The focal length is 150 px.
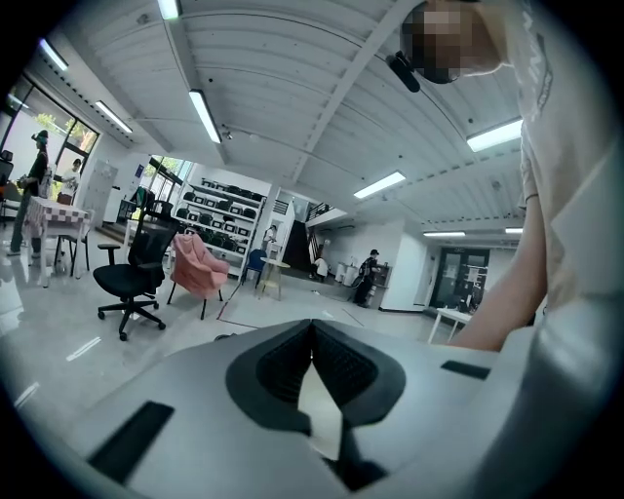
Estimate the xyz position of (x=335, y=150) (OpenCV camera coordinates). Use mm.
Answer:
(423, -1722, 2267)

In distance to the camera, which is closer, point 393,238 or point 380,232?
point 393,238

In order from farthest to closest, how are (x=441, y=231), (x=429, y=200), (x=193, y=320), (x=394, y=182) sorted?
(x=441, y=231)
(x=429, y=200)
(x=394, y=182)
(x=193, y=320)

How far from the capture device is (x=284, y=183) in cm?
375.4

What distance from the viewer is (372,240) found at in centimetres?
484.7

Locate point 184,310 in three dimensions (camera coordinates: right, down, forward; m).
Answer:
(-1.514, 0.732, 1.365)

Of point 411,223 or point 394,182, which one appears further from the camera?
point 411,223

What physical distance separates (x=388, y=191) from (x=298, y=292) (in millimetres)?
3293

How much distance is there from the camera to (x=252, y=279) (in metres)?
3.63

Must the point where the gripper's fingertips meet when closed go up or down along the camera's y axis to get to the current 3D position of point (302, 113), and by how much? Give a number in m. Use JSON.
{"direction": "up", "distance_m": 1.955}

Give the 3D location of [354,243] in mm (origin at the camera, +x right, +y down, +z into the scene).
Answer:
(1654, -239, 5555)

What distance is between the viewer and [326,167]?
2825 millimetres

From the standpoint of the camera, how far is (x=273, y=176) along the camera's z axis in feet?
11.96

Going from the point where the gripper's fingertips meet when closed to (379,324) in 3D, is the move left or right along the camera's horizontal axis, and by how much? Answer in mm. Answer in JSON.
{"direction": "right", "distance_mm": 1457}

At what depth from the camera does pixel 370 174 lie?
2.65 metres

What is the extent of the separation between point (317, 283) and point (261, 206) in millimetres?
2588

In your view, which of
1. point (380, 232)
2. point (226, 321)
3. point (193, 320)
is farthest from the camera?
point (380, 232)

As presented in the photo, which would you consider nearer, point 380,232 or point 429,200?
point 429,200

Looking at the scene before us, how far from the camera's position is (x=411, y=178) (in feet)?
7.56

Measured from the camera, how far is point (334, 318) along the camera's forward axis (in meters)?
2.63

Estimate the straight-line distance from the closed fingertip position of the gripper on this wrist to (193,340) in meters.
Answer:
1.63

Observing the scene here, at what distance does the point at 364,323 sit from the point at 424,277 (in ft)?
11.15

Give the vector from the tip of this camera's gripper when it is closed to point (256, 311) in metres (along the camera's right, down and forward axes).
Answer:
(-0.835, 0.889, 1.953)

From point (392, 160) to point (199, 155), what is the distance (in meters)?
4.55

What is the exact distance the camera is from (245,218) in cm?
317.4

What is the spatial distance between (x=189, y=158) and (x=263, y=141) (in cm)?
247.1

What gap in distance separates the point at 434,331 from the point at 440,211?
113.68 inches
